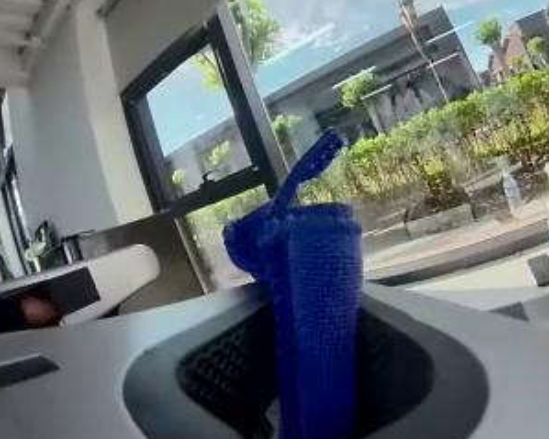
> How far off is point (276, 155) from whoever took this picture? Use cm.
approximately 128.4 cm
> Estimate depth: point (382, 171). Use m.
approximately 1.161 m
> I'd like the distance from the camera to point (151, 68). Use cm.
approximately 144.6 cm
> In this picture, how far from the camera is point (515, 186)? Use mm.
approximately 911 mm
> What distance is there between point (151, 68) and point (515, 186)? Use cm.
approximately 199.1 cm
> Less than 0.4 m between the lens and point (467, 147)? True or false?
false
